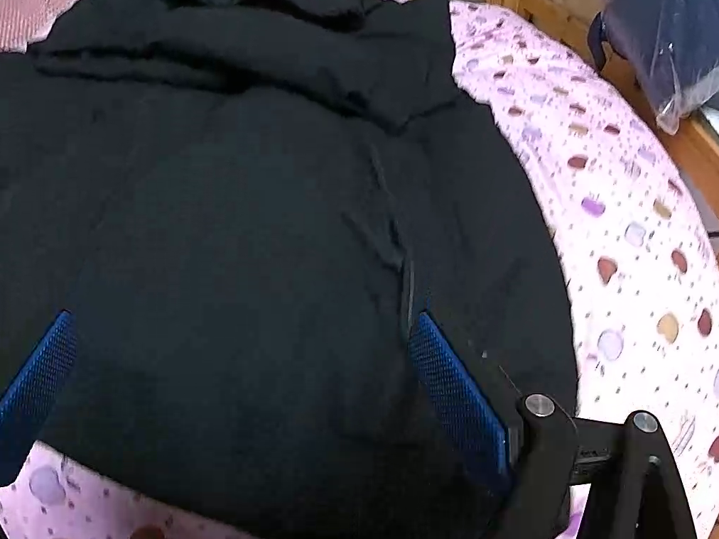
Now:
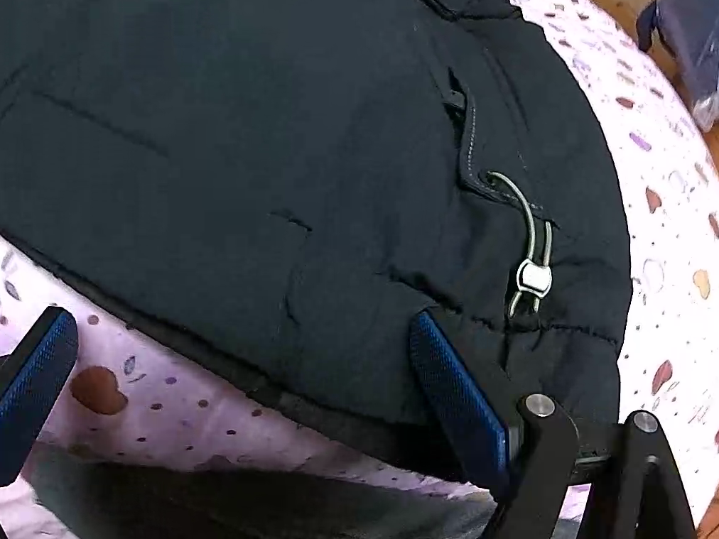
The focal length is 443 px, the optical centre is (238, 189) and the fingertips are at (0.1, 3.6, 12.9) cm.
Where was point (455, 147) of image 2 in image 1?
[396, 311]
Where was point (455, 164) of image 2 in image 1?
[397, 329]
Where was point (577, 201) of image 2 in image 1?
[515, 321]
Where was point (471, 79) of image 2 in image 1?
[411, 220]
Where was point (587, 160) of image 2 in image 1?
[529, 272]
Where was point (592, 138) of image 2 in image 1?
[536, 237]
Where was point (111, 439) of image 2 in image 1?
out of view
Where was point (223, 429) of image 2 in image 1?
out of view
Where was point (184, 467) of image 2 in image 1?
out of view
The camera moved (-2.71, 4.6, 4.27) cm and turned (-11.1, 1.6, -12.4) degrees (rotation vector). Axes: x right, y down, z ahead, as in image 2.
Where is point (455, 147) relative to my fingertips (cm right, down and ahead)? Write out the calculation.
Same point in image 1: (396, 311)
Lens distortion: too large to triangulate
Depth by eye ≈ 14.4 cm
Right of the camera ≈ 7.8 cm
Down from the camera ≈ -1.5 cm
Offset = (right, down, depth) - fingertips = (7.8, -1.5, 14.4) - (0.1, 3.6, 12.9) = (7.7, -5.1, 1.5) cm
Would the fingertips close on that exact spot? no
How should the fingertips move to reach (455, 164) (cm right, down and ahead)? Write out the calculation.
Same point in image 1: (397, 329)
Lens distortion: too large to triangulate
Depth by eye ≈ 14.1 cm
Right of the camera ≈ 7.5 cm
Down from the camera ≈ -0.9 cm
Offset = (right, down, depth) - fingertips = (7.5, -0.9, 14.1) - (0.1, 3.6, 12.9) = (7.4, -4.5, 1.2) cm
Would the fingertips close on that exact spot? no
